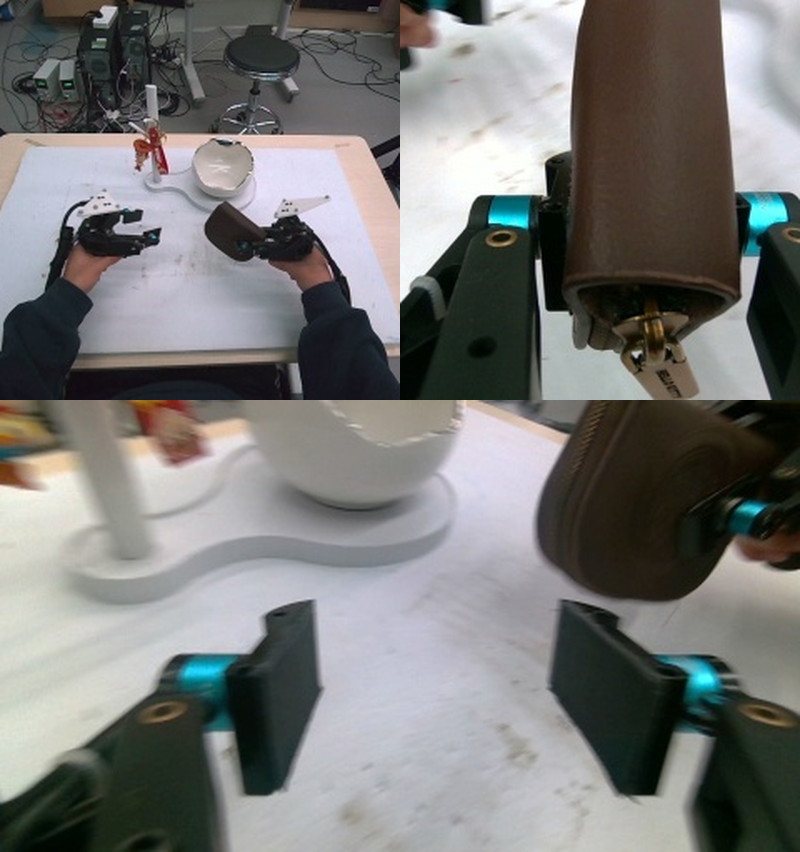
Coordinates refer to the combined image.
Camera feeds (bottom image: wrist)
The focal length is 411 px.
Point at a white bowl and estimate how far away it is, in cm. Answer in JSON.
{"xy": [354, 447], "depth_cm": 21.6}
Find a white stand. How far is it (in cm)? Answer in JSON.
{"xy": [283, 532], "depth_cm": 24.1}
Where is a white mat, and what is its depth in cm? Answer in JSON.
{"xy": [425, 776], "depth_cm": 16.3}
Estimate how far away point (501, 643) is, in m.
0.23
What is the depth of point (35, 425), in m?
0.14
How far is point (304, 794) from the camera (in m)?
0.15
